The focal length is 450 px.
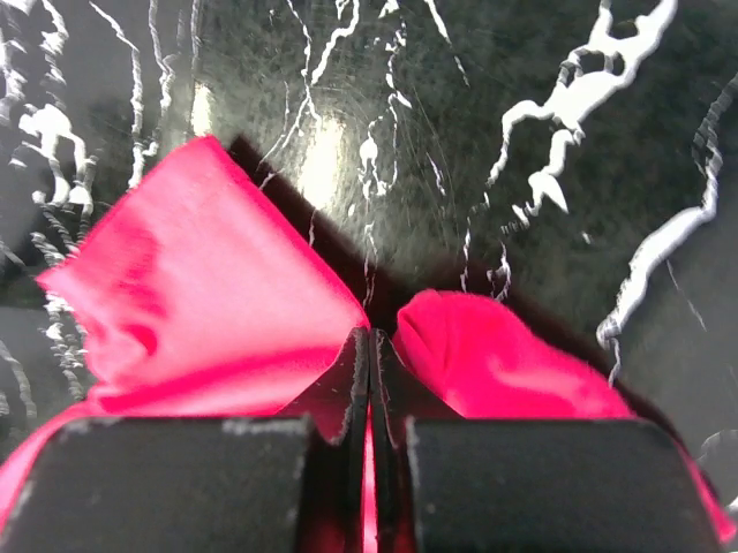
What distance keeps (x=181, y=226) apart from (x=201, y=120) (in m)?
0.039

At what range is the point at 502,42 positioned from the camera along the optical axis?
0.126 meters

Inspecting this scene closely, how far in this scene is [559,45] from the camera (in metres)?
0.122

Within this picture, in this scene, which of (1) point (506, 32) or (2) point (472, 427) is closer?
(2) point (472, 427)

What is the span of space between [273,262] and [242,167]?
0.036 meters

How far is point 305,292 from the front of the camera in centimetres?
16.2

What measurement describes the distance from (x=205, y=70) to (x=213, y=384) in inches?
4.68

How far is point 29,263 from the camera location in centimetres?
21.4

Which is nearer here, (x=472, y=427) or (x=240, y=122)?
(x=472, y=427)

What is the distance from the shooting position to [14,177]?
19.8 cm

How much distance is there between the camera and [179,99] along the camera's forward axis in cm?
16.1

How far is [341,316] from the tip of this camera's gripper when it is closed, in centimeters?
1.7

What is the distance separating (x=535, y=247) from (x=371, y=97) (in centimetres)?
7.0

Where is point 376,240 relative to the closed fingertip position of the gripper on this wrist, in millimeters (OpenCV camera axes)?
(3, -34, 8)

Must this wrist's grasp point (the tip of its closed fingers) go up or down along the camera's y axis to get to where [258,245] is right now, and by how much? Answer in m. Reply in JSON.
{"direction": "up", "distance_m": 0.032}

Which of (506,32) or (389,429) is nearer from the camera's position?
(389,429)

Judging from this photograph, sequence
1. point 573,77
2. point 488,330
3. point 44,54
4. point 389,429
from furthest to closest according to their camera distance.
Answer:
1. point 44,54
2. point 488,330
3. point 573,77
4. point 389,429

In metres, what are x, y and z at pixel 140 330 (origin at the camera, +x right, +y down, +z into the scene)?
(-0.098, 0.020, 0.189)

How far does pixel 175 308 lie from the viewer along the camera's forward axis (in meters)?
0.182

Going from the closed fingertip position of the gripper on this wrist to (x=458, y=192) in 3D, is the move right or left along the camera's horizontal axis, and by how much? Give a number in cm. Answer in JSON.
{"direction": "right", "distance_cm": 2.9}

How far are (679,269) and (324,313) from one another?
0.373ft

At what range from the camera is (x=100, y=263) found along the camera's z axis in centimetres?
18.1

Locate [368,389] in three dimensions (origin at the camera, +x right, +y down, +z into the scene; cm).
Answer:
(-0.1, 2.3, 9.7)

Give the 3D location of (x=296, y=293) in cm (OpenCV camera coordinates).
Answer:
(-2.8, 0.4, 16.3)

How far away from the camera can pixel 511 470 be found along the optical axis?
0.032 metres

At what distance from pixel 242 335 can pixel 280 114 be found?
8.4 cm

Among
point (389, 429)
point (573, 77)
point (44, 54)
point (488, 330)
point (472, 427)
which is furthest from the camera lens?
point (44, 54)
